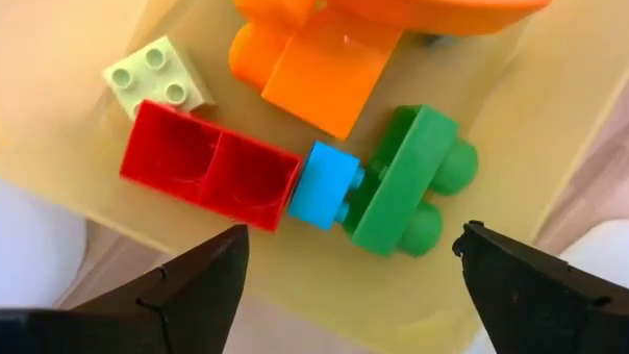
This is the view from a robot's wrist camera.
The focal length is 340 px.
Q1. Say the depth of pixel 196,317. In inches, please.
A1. Roughly 2.8 inches.

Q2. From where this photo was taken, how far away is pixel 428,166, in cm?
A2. Roughly 13.4 centimeters.

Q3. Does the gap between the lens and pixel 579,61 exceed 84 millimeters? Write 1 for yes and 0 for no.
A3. 1

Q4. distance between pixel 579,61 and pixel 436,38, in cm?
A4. Roughly 7.4 centimeters.

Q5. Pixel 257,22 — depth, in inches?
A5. Roughly 4.5 inches.

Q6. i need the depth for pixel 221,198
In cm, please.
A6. Roughly 13.1 centimeters.

